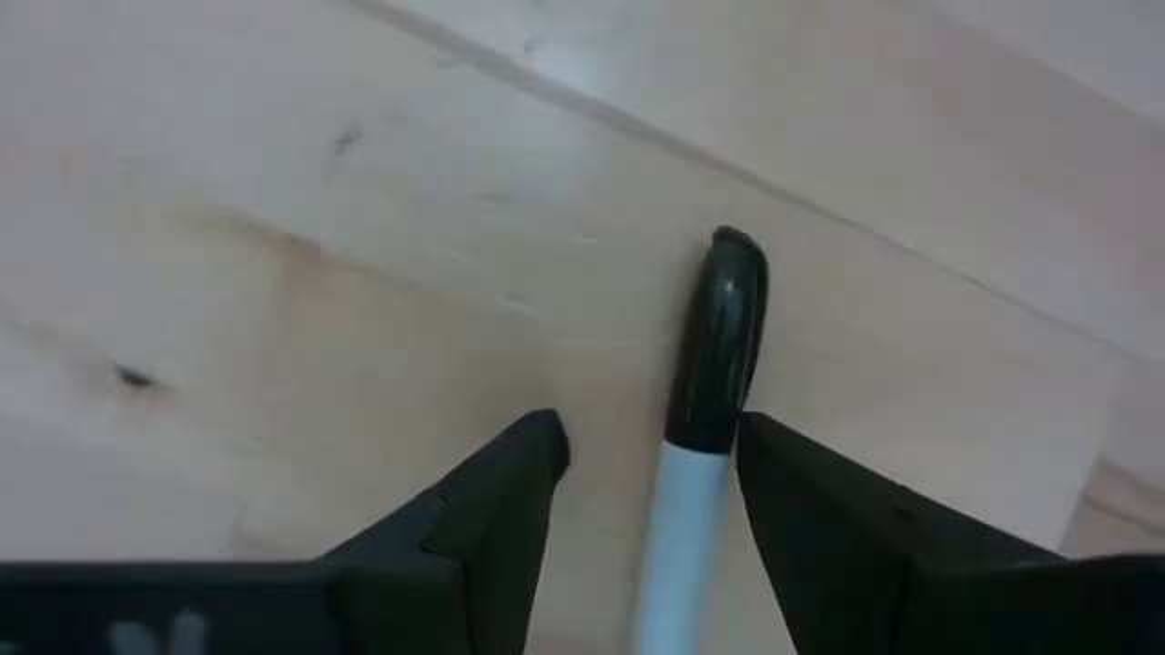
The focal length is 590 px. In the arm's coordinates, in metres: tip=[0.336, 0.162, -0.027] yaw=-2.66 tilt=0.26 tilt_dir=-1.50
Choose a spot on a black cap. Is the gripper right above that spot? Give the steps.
Black cap: pixel (701, 410)
Going straight down, the gripper lands at: (641, 430)
Offset right in the image ≈ 0.006 m
Offset up in the image ≈ 0.008 m
Image right, in the arm's axes = (cos(yaw), sin(yaw)) = (cos(-2.66), sin(-2.66)) = (-0.886, -0.463)
Image up, in the arm's axes = (-sin(yaw), cos(yaw)) = (0.463, -0.886)
Move = offset right × image right + offset up × image up = 0.006 × (-0.886, -0.463) + 0.008 × (0.463, -0.886) = (-0.002, -0.010) m
New position = tip + move = (0.336, 0.162) + (-0.002, -0.010) = (0.334, 0.152) m
Distance to move = √((-0.002)² + (-0.010)²) = 0.010 m
Lined up (within 0.02 m)? 0.010 < 0.02, so yes
